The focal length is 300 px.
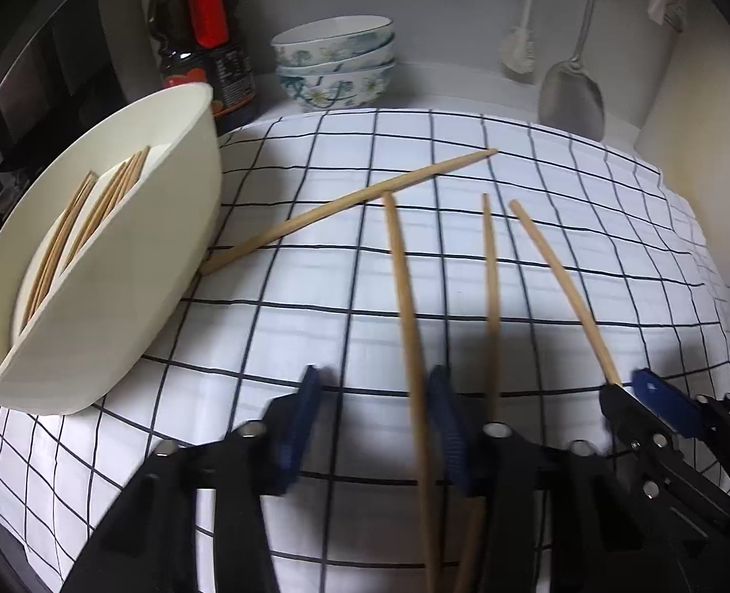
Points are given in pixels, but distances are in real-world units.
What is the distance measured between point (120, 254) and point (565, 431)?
0.680 feet

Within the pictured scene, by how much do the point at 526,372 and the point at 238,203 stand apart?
208mm

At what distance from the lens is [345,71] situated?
0.199 m

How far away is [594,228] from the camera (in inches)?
6.93

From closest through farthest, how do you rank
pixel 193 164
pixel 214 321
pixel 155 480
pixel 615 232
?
1. pixel 155 480
2. pixel 193 164
3. pixel 214 321
4. pixel 615 232

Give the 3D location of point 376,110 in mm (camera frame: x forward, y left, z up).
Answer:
(229, -9, 166)

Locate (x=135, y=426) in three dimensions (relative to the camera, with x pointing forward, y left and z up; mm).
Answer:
(110, 121, -67)

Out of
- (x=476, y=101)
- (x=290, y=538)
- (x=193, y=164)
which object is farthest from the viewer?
(x=476, y=101)

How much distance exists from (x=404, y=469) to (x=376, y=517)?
2.4 cm

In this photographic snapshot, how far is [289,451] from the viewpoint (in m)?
0.072

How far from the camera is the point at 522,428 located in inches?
4.38

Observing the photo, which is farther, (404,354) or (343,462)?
(404,354)

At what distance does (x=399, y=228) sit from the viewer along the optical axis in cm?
17.4

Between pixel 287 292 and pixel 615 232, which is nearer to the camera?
pixel 287 292

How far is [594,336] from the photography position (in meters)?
0.132

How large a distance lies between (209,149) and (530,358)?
0.204m

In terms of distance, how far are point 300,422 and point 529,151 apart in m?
0.267

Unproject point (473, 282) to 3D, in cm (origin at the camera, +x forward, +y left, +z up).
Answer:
(15.3, -5.8, 0.8)

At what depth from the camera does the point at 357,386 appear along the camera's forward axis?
0.414ft

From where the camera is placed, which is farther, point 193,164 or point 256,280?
point 256,280

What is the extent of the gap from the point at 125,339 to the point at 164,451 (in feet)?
0.241

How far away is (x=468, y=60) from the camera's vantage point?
262mm

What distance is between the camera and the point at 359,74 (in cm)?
20.5
